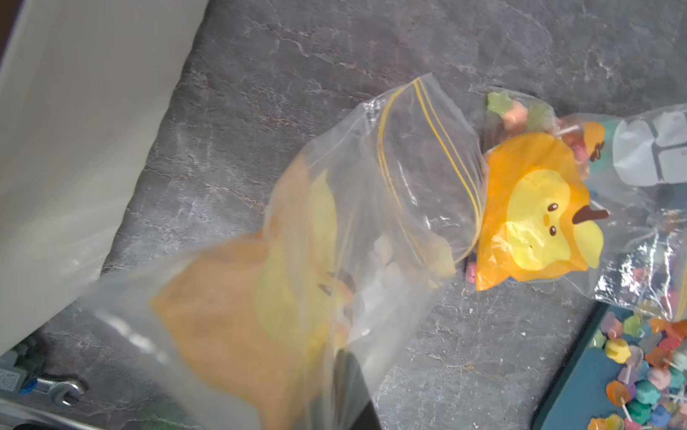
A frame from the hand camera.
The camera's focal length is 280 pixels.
### Give the depth of the small wrench seen at (62, 392) relative to the camera. Give it in centimetres.
20.4

### Depth of the spot at pixel (639, 13) from the viewer? Give it in centimetres.
27.6

### Of the spot at pixel (258, 102) and the spot at pixel (654, 206), which is a longer way from the camera?
spot at pixel (654, 206)

### Tell me the distance from the viewpoint to the spot at pixel (625, 388). Give it in centimetres.
33.2

